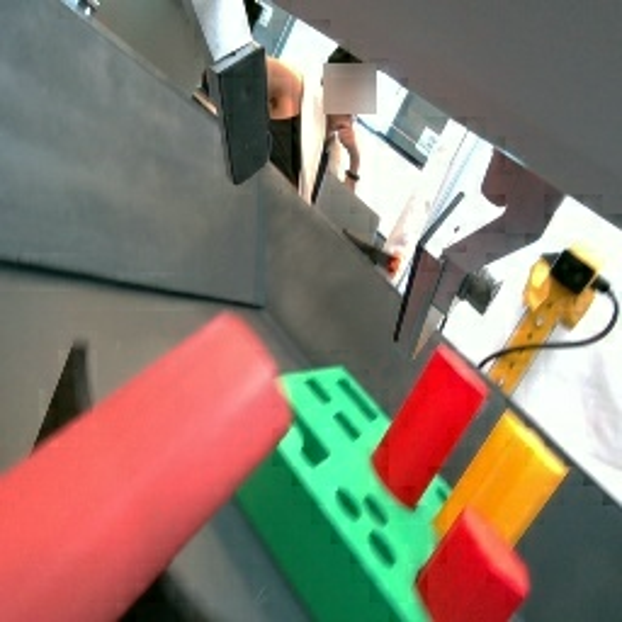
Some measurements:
Q: how far away is the spot at pixel (105, 355) from the camera in this shot
[m] Reply in plain English.
A: Roughly 0.304 m from the viewpoint.
Q: Could you estimate how far the spot at pixel (397, 598) is from the camera, in m? Reply in plain English.
A: Roughly 0.232 m.
Q: Can you tell how far the spot at pixel (127, 103) is from the camera, in m? Reply in plain English.
A: 0.418 m from the camera.
Q: State how much farther from the camera the spot at pixel (494, 392) is than the spot at pixel (112, 61). [m] Reply in plain English.
A: 0.088 m.
Q: Give the 3D distance separating the spot at pixel (127, 103) and the spot at pixel (105, 355). [m] Reply in plain English.
A: Around 0.234 m.
